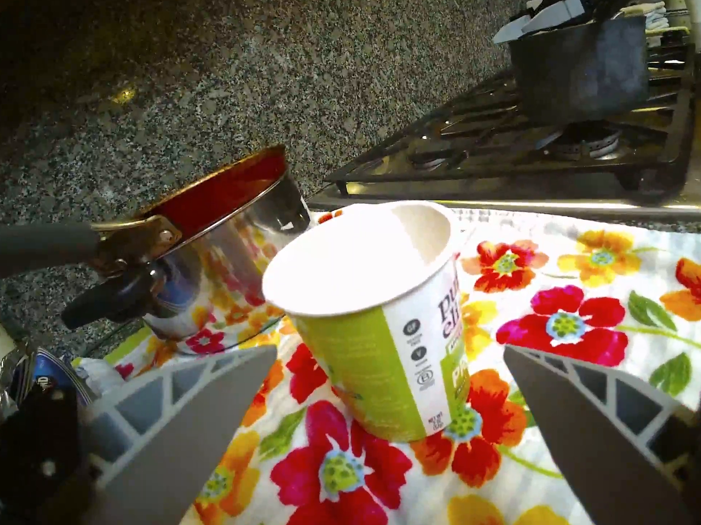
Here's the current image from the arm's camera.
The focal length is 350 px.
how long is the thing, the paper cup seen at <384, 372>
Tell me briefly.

4.5 inches or so.

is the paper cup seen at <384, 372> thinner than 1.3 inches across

No.

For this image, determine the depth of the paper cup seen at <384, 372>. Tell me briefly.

The paper cup seen at <384, 372> sits about 5.2 inches away.

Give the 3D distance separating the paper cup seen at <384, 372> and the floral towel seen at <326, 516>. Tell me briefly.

Straight line: 3.1 inches.

